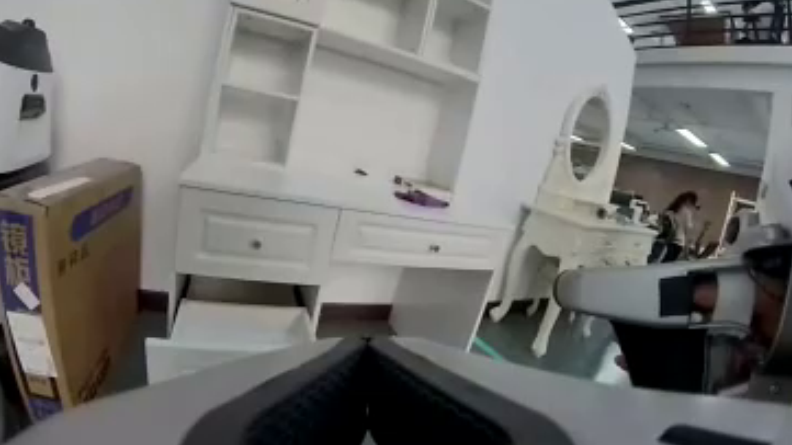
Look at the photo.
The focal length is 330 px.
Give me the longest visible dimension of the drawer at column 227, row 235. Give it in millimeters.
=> 370
